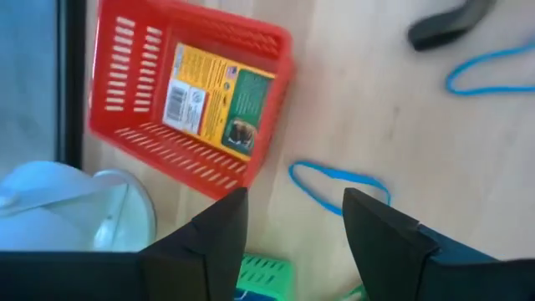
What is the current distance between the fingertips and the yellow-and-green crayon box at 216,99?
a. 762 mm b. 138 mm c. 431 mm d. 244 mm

b

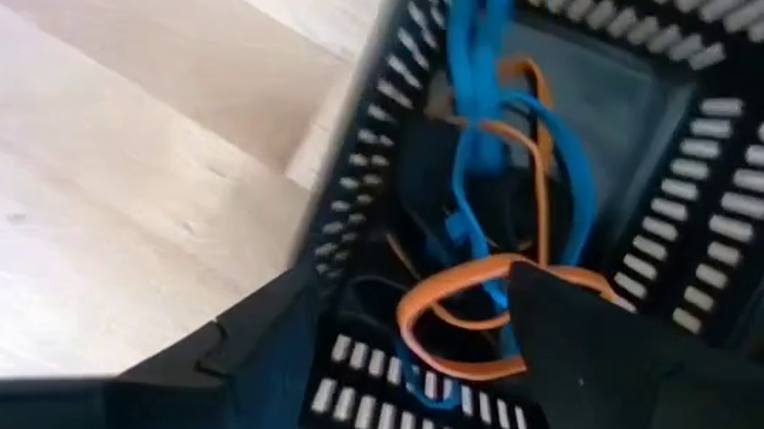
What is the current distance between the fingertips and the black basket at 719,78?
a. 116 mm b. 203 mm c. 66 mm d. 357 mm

a

